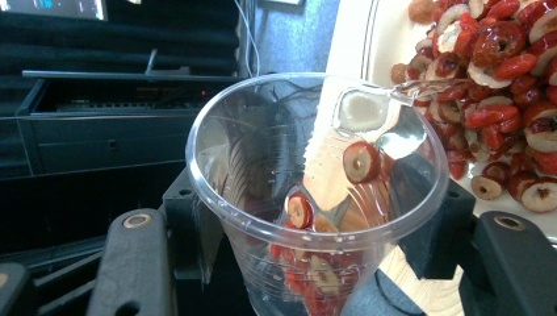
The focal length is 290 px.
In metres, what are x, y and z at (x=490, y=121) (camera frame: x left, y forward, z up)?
(-0.082, 0.109, 0.014)

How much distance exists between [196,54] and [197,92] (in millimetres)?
275

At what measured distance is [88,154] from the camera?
1155 mm

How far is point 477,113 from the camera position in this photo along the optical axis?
0.111 meters

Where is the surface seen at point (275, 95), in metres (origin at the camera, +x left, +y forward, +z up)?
(0.001, 0.112, 0.025)

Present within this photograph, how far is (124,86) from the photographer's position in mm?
1693

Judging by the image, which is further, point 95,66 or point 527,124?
point 95,66

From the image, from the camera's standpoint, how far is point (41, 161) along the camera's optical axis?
1100 mm

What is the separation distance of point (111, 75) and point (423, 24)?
1302 mm

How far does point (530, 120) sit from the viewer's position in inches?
3.99

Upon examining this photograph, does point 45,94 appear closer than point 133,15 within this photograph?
Yes

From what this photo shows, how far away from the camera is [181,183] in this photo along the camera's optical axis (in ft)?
0.267

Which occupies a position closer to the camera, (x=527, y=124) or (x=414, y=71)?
(x=527, y=124)

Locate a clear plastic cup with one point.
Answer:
[309,198]

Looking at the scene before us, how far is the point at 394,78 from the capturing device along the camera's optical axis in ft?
0.567

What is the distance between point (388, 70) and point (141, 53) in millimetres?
1892

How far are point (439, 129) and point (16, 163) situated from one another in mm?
2159

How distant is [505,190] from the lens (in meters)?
0.132
